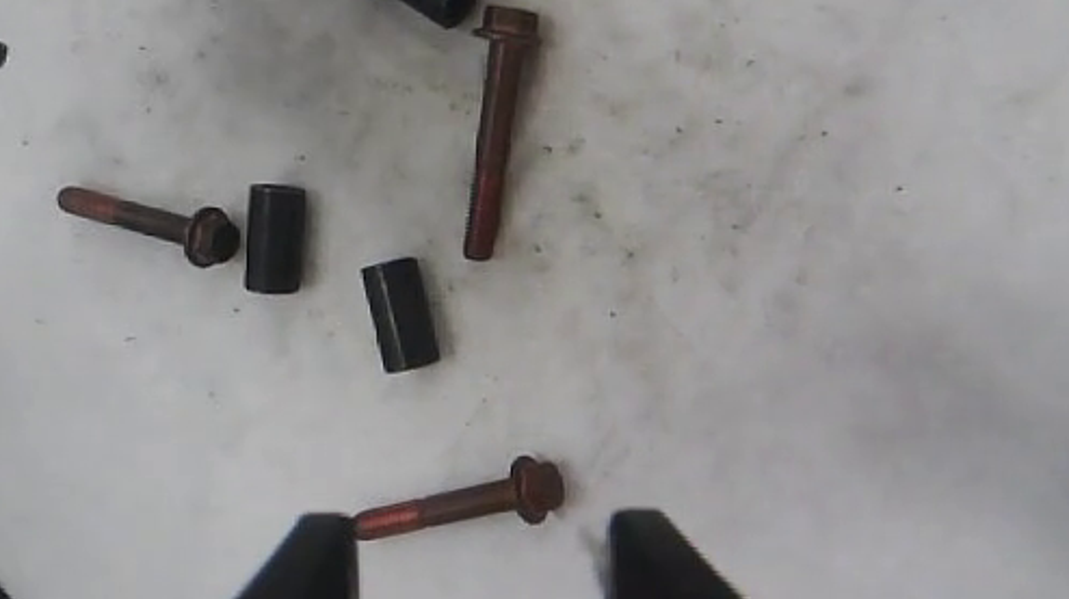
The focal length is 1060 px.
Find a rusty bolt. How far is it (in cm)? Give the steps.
Pixel: (509, 31)
Endpoints: (499, 233), (508, 6)
Apparent size = sqrt((508 - 499)^2 + (233 - 6)^2) = 227 px
Real size ≈ 6.5 cm
Depth = focal length * real size / apparent size = 1060 * 6.5 / 227 = 30.4 cm
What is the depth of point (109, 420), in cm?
38.4
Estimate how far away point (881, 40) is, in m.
0.27
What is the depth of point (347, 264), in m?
0.34
